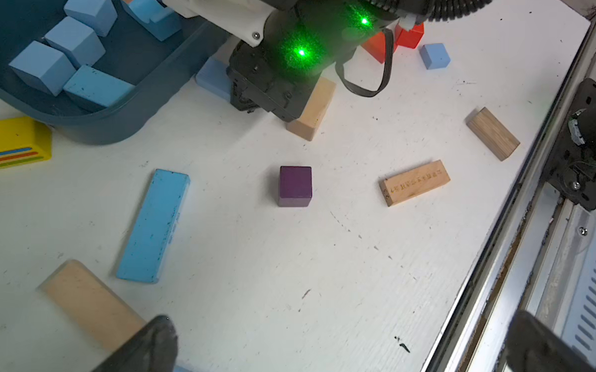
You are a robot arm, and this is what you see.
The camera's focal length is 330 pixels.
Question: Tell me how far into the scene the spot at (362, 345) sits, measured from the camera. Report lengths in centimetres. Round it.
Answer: approximately 31 cm

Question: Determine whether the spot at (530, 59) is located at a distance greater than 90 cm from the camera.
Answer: no

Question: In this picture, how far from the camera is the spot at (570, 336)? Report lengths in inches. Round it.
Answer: approximately 13 in

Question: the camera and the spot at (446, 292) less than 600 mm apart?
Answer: yes

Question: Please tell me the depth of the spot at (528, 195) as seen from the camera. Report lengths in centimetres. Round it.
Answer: approximately 37 cm

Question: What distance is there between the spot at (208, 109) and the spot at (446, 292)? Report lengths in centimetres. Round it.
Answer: approximately 30 cm

